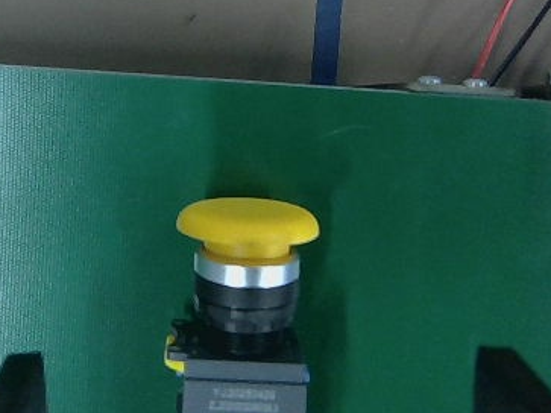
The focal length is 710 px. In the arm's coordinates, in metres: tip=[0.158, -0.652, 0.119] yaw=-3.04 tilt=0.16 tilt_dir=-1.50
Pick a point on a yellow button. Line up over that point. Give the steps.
Yellow button: at (242, 230)
Where the gripper would land: (246, 328)
Gap right in the image: about -0.001 m
Gap up in the image: about 0.026 m
Image right, in the arm's axes = (cos(yaw), sin(yaw)) = (cos(-3.04), sin(-3.04)) = (-0.995, -0.101)
Image up, in the arm's axes = (-sin(yaw), cos(yaw)) = (0.101, -0.995)
Move = gap right * image right + gap up * image up = -0.001 * (-0.995, -0.101) + 0.026 * (0.101, -0.995) = (0.004, -0.026) m
New position = tip + move = (0.158, -0.652) + (0.004, -0.026) = (0.162, -0.678) m
Length of the move = sqrt(0.004^2 + (-0.026)^2) = 0.026 m
Already lined up (within 0.02 m)? 0.026 >= 0.02, so no
